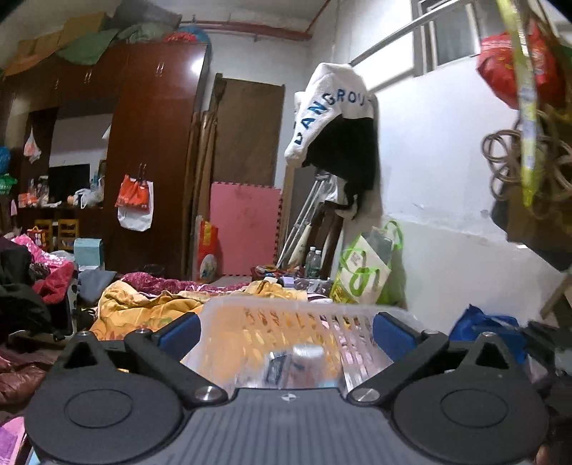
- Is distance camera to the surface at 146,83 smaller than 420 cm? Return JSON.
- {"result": true}
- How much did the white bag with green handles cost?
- The photo can't show what the bag cost, so I can't tell.
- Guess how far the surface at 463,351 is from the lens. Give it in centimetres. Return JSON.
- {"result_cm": 7.2}
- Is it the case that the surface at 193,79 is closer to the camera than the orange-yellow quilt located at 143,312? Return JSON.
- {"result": false}
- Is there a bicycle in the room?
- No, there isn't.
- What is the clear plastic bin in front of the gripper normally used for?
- It is normally used for storing or holding things.
